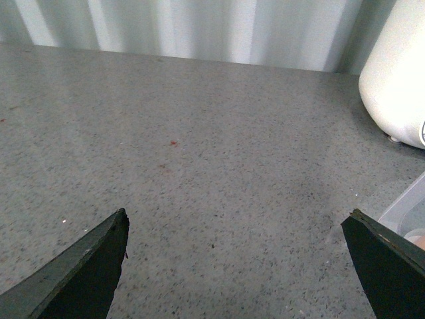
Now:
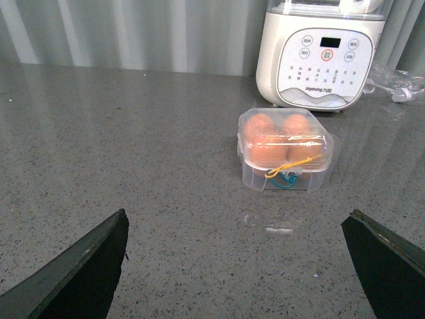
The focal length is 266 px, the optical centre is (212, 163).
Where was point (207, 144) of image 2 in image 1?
[327, 240]
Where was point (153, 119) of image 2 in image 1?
[228, 170]
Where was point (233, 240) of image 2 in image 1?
out of view
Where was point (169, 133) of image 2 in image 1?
[261, 209]
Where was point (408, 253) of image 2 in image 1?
on the gripper
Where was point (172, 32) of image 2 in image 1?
[234, 10]
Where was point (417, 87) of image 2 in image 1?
out of view
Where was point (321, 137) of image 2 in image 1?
out of view
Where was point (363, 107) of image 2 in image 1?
out of view
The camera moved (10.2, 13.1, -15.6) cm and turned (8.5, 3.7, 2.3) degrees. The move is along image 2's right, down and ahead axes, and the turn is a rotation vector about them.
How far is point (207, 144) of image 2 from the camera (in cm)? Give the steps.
Match in image 1: (327, 240)
Lens distortion: small
With the camera's turn undone = (327, 240) rotated by (-8.5, -3.7, -2.3) degrees = (317, 278)
Parallax in y = 278 − 144 = 134 px
Pixels from centre = 278 − 163 = 115 px
Depth = (focal length × move down − pixels from centre × move ahead) ÷ parallax = (266 × 13.1 − 115 × (-15.6)) ÷ 134 = (3484.6 − (-1794)) ÷ 134 = 5278.6 ÷ 134 = 39.4 cm
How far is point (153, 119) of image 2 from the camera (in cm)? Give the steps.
Match in image 1: (228, 170)
Lens distortion: small
With the camera's turn undone = (228, 170) rotated by (-8.5, -3.7, -2.3) degrees = (212, 210)
Parallax in y = 210 − 119 = 91 px
Pixels from centre = 210 − 163 = 47 px
Depth = (focal length × move down − pixels from centre × move ahead) ÷ parallax = (266 × 13.1 − 47 × (-15.6)) ÷ 91 = (3484.6 − (-733.2)) ÷ 91 = 4217.8 ÷ 91 = 46.3 cm
